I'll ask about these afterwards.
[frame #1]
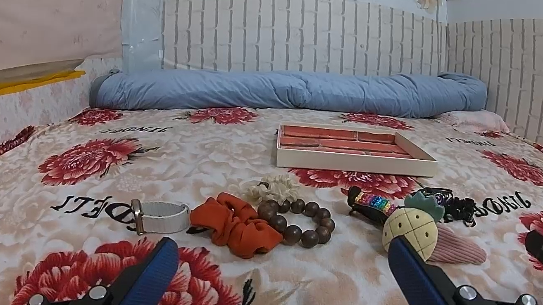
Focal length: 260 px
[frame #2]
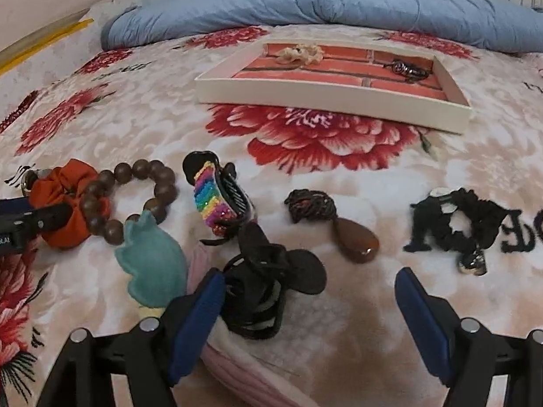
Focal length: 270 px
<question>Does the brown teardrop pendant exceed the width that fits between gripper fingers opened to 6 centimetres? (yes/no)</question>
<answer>No.</answer>
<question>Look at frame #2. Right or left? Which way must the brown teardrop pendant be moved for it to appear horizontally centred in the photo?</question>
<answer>Left.</answer>
